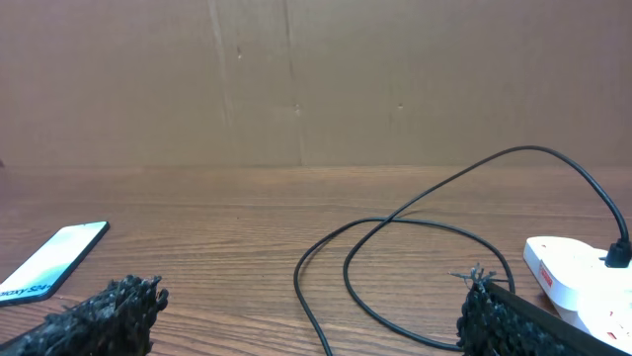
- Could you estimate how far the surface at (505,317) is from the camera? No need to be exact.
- That's 0.08 m.
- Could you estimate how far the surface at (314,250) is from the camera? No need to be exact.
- That's 0.41 m.
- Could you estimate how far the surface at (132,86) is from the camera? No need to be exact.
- That's 0.67 m.
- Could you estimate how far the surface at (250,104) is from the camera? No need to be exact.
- That's 0.64 m.
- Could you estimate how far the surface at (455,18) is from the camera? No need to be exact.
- That's 0.51 m.
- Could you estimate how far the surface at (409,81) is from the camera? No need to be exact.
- That's 0.56 m.
